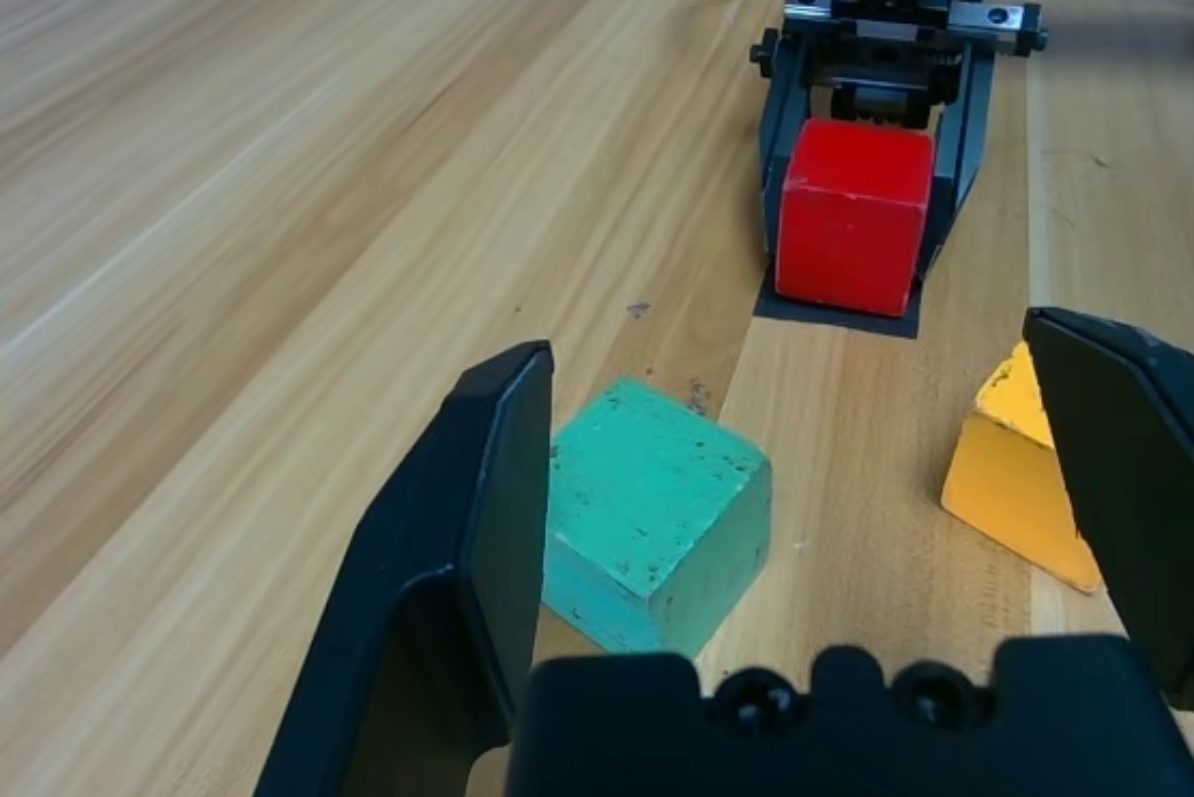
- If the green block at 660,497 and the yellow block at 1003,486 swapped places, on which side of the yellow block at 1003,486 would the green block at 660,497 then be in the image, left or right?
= right
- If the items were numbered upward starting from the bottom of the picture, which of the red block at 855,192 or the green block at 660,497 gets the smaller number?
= the green block
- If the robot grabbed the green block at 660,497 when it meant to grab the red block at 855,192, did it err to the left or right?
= left
